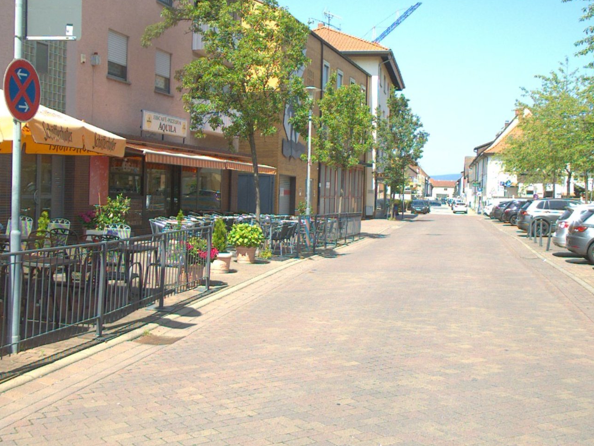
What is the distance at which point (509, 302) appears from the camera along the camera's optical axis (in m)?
11.8

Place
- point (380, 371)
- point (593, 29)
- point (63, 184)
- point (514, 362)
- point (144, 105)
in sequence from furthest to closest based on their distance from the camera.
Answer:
point (144, 105), point (593, 29), point (63, 184), point (514, 362), point (380, 371)

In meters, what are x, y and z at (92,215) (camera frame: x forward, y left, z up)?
(20.45, 5.61, 0.21)

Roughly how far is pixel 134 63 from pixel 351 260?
9813 millimetres

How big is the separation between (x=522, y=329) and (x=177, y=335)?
4.29 m

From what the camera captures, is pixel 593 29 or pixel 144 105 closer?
pixel 593 29

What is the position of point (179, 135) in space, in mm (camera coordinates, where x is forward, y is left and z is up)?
(24941, 3921, 2798)

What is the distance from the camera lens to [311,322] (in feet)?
31.4

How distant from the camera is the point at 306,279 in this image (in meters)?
14.3

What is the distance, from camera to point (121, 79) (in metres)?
22.9

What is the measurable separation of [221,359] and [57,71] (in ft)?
48.5

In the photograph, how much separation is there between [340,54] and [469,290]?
3573cm

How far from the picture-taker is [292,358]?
7.51m

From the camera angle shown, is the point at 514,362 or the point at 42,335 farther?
the point at 42,335

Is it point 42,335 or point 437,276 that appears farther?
point 437,276

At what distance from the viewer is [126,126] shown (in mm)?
23001

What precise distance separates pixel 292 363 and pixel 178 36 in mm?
20728

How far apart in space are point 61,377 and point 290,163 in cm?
3192

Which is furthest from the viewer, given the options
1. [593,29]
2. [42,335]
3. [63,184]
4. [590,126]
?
[590,126]

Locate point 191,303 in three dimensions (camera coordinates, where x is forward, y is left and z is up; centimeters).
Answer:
(1089, 154, -111)

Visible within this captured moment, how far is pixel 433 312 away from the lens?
34.8ft

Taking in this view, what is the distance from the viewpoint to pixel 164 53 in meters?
25.3

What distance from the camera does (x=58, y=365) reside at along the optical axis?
704cm
